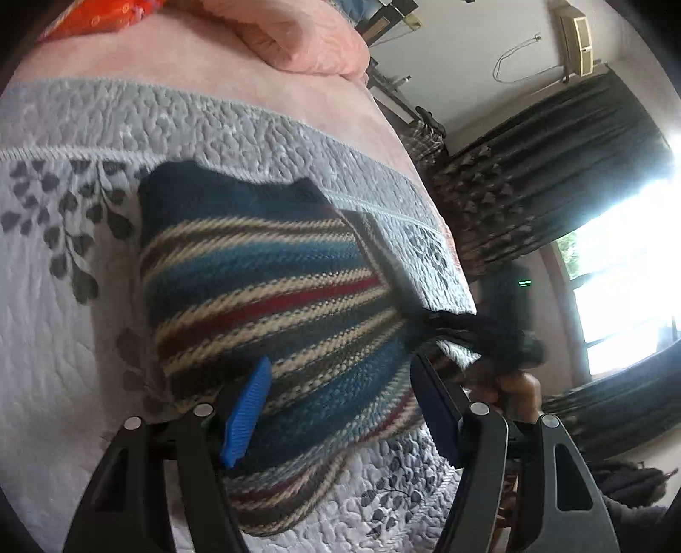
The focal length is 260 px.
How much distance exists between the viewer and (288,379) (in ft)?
0.490

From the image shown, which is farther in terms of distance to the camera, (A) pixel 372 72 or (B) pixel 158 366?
(A) pixel 372 72

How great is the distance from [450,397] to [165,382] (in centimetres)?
16.9

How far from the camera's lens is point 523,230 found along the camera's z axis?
1773mm

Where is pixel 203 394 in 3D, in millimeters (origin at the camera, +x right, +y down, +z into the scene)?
(-74, 57, 119)

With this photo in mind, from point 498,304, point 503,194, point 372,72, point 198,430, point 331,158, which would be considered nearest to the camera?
point 198,430

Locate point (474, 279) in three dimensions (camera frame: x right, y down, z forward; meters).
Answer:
(1.187, -0.096, 2.100)

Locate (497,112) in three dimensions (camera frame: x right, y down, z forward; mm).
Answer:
(1535, -1729, 1756)

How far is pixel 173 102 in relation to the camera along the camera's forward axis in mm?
216

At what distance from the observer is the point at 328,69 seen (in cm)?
50.4

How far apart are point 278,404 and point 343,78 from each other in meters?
0.980

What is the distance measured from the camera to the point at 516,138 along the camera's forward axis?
1.683 metres

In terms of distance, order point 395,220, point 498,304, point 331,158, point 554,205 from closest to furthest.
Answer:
point 498,304 < point 331,158 < point 395,220 < point 554,205

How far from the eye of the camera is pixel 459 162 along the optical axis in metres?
2.112

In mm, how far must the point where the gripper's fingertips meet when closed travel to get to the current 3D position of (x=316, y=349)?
47

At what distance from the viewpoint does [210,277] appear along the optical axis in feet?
0.445

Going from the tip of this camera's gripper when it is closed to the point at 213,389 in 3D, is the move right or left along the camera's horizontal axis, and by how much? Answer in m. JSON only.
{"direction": "left", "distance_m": 0.067}

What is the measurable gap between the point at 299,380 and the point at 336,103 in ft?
2.157

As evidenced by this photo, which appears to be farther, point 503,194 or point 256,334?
point 503,194

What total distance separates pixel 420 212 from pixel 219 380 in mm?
602

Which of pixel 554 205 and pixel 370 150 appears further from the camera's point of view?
pixel 554 205

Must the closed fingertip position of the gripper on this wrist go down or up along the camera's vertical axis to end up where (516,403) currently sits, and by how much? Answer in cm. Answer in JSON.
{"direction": "down", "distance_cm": 9.9}

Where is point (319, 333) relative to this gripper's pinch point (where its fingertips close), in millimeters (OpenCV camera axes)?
(-14, -5, 50)

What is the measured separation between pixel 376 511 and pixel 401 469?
0.212 feet

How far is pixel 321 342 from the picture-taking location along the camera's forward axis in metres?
0.180

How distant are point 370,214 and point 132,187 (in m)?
0.346

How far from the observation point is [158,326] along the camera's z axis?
12.1 cm
